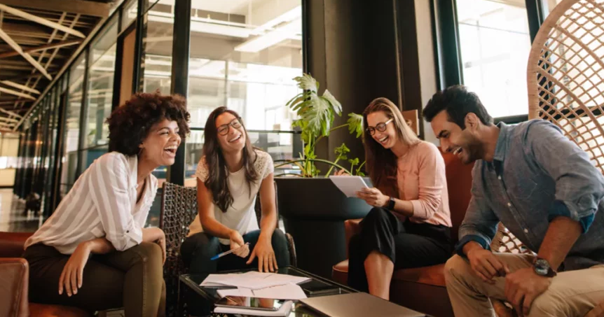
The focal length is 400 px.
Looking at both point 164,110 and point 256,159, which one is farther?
point 256,159

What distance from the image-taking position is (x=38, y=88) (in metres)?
11.4

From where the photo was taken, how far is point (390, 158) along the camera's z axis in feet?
7.45

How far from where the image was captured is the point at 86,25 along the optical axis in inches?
249

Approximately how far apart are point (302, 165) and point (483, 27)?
5.83 ft

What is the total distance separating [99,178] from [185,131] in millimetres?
532

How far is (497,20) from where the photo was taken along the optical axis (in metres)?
3.00

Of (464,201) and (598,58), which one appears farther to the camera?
(464,201)

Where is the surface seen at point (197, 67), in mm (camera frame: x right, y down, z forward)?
(-933, -817, 3508)

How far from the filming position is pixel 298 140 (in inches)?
148

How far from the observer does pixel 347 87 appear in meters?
3.69

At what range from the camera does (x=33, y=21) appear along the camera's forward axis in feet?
20.8

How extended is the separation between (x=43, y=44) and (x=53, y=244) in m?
7.59

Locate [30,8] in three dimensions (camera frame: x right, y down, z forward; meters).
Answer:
(-3.89, -2.15, 5.52)

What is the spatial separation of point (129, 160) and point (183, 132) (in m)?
0.35

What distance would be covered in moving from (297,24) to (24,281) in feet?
11.0

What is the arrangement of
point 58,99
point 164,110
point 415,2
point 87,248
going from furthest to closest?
point 58,99
point 415,2
point 164,110
point 87,248

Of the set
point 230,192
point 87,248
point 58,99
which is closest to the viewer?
point 87,248

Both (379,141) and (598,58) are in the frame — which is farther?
(379,141)

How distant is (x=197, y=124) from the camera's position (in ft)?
11.3

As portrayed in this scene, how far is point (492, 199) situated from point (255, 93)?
257 cm

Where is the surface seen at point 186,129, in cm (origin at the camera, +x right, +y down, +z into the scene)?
(-55, -14, 187)

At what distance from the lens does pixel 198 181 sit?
2121 mm
